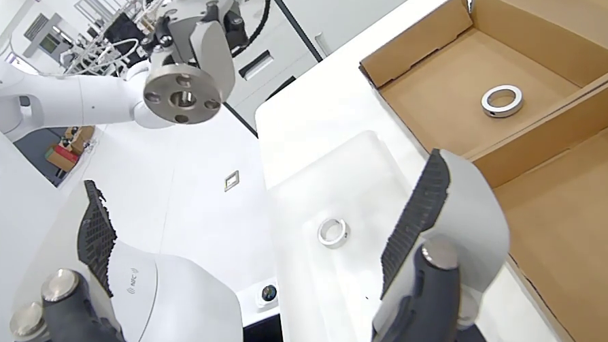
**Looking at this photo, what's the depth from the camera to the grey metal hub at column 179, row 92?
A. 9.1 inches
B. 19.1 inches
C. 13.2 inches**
A

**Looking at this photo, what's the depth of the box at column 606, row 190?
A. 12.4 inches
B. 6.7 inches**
A

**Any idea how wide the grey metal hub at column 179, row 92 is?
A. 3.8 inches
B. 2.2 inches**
B

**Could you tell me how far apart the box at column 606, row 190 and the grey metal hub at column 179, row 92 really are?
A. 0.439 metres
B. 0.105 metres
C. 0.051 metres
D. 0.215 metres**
A

